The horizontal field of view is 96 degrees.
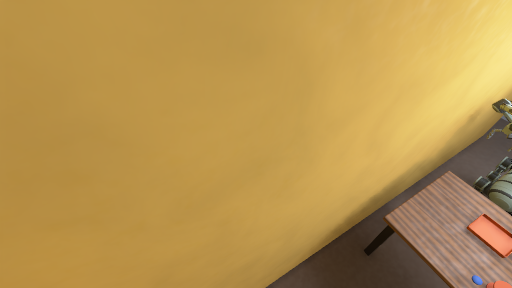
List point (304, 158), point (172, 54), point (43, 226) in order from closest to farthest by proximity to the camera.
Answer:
point (172, 54), point (43, 226), point (304, 158)

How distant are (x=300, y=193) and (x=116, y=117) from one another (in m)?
0.798

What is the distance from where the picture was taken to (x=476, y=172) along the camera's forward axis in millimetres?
2616

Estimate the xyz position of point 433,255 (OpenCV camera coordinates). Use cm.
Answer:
(110.7, 69.5, 144.8)

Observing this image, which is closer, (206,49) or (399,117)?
(206,49)

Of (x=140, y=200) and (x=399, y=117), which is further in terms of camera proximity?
(x=399, y=117)

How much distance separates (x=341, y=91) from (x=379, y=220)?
2.231 meters

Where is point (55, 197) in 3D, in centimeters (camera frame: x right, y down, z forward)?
(-35.2, 9.4, 40.7)

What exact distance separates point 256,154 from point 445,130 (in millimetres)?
1670

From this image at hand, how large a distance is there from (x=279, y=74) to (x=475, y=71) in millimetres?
1211

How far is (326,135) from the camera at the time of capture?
0.772 m

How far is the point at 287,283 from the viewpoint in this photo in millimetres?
2118

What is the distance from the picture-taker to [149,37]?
1.044 ft

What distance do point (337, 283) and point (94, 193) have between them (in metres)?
2.257

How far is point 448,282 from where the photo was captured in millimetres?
1359

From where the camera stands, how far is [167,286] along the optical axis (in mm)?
929

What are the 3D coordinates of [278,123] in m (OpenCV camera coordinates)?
(0.058, -0.052, 0.595)

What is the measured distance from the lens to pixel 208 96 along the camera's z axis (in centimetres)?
43.1

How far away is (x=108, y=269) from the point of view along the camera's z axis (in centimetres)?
63.7

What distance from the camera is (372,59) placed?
0.620 meters

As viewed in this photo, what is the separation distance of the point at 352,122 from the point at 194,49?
62.4cm

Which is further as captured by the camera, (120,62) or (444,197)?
(444,197)

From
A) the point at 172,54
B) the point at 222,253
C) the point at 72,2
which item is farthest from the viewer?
the point at 222,253
